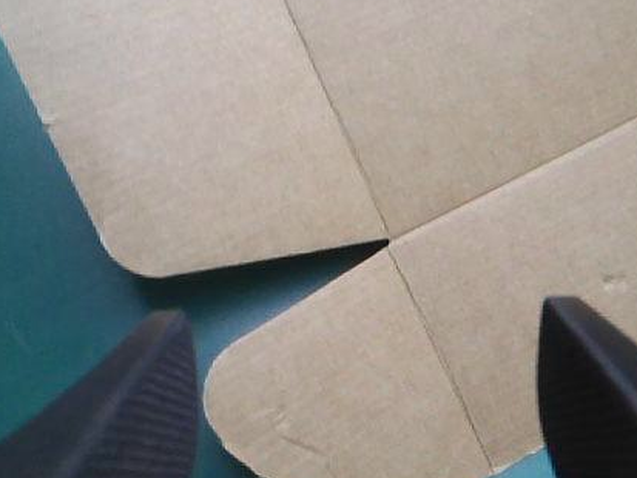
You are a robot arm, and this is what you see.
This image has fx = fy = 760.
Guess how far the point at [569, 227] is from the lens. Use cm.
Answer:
31.2 centimeters
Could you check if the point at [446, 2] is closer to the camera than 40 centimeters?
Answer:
yes
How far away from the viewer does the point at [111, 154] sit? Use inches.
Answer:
11.3 inches
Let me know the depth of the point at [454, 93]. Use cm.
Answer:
30.6 centimeters
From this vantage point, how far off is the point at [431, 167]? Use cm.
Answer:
30.5 centimeters
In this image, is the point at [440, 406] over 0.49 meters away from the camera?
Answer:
no
